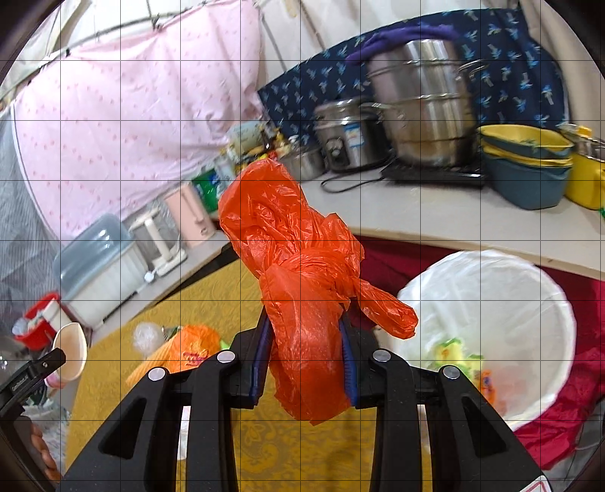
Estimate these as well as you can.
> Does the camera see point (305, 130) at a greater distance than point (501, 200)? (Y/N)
Y.
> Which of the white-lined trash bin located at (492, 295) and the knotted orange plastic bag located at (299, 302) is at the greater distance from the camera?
The white-lined trash bin.
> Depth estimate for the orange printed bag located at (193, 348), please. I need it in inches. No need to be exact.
10 in.
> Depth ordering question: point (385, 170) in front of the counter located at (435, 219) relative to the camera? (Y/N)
N.
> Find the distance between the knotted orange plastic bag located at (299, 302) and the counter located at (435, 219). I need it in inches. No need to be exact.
15 in.
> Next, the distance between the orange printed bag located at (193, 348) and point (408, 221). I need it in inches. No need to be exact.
16 in.
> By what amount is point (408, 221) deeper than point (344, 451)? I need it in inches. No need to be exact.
10 in.
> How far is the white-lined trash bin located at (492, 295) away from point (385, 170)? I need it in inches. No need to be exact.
16 in.
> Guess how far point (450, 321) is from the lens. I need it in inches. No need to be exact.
13 in.
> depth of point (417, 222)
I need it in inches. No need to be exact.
15 in.
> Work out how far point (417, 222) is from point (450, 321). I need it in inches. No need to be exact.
7 in.
